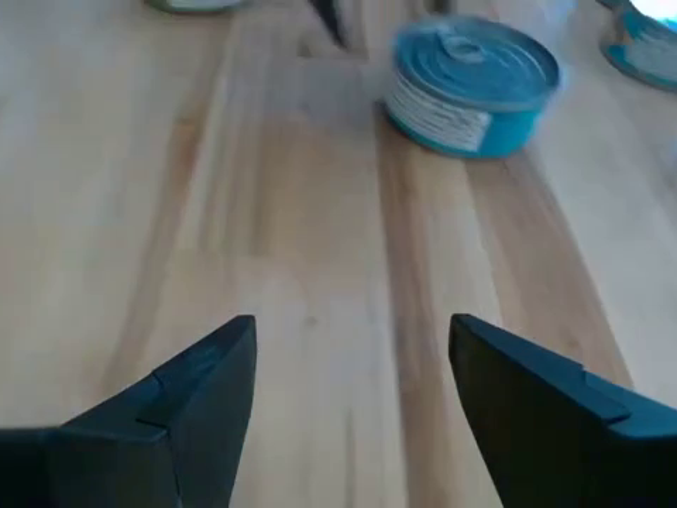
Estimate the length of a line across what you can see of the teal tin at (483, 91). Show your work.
Physical size ≈ 7.6 cm
Opposite edges: (392, 61), (542, 111)
Apparent size = √((542 − 392)² + (111 − 61)²) = 158 px
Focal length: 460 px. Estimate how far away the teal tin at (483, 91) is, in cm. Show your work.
Distance = focal length × physical size / apparent size = 460 × 7.6 / 158 = 22.1 cm
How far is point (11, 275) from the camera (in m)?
0.173
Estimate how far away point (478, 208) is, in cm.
21.3
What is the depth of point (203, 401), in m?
0.069
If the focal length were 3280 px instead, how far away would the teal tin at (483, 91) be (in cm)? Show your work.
Distance = focal length × physical size / apparent size = 3280 × 7.6 / 158 = 157.8 cm
